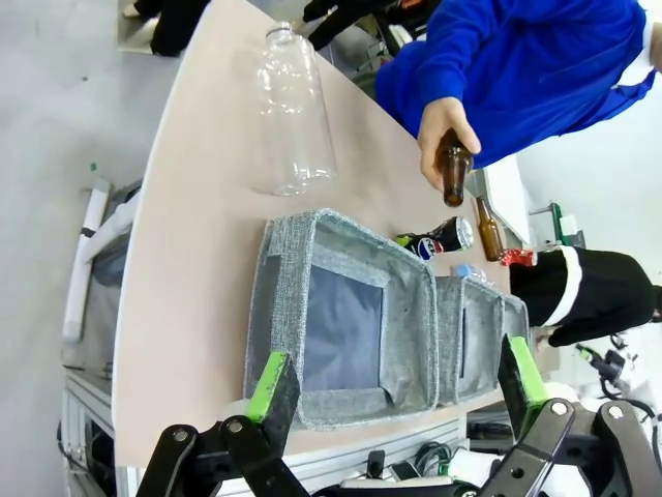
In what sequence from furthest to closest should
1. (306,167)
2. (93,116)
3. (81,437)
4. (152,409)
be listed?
(93,116) → (81,437) → (306,167) → (152,409)

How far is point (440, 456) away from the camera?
893mm

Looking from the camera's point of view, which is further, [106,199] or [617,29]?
[106,199]

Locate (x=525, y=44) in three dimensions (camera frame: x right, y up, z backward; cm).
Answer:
(36.4, 39.3, -55.7)

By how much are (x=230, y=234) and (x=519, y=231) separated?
145.0 centimetres

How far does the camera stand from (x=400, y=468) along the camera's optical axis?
0.675 metres

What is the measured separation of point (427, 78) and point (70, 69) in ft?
3.751

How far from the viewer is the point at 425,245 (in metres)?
0.609

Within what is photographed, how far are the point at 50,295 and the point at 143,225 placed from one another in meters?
0.815

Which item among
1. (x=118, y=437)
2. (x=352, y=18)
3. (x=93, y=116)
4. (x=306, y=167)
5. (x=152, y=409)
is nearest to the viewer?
(x=118, y=437)

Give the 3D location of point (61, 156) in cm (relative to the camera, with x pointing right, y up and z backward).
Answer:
(-81.8, 29.5, -90.3)

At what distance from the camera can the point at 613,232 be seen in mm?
2516

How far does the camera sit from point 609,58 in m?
0.471

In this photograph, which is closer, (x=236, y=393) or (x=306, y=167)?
(x=236, y=393)

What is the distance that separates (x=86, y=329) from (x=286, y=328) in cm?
87.6

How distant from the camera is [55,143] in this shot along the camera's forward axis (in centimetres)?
88.7

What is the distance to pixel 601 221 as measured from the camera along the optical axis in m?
2.501

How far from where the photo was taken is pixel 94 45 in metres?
0.984

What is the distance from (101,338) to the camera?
3.063 ft

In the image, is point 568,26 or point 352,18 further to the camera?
point 352,18

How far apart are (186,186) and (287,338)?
18.3 cm

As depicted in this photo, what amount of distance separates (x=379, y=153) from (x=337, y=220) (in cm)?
30.8

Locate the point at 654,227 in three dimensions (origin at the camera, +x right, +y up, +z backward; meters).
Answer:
(2.649, 0.221, -2.246)
